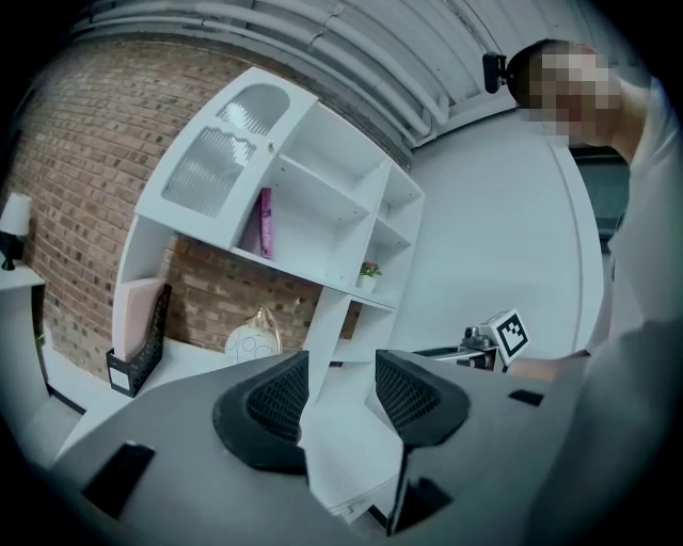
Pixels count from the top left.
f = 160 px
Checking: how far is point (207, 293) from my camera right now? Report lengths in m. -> 0.578 m.
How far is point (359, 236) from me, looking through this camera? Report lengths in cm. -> 63.5 cm.
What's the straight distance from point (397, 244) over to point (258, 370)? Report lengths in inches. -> 33.1 in.
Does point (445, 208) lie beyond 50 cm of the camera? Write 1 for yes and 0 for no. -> 1
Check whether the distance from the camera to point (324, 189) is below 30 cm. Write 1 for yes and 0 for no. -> 0
